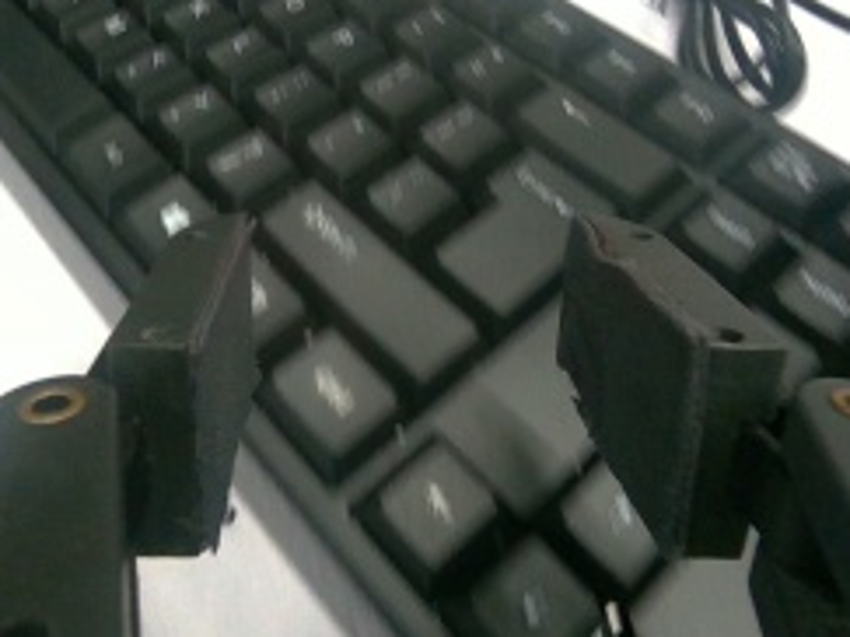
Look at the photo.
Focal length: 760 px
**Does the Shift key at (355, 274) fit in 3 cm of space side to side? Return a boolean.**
true

